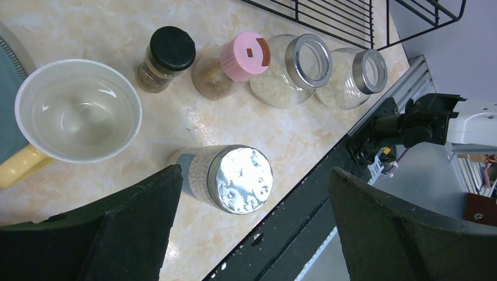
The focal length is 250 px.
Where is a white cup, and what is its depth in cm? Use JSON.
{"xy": [78, 105], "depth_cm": 27.3}
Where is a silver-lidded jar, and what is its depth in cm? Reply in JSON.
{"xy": [227, 172], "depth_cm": 19.9}
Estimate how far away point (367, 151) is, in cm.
51.4
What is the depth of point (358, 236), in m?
0.105
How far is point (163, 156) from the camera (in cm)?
31.9
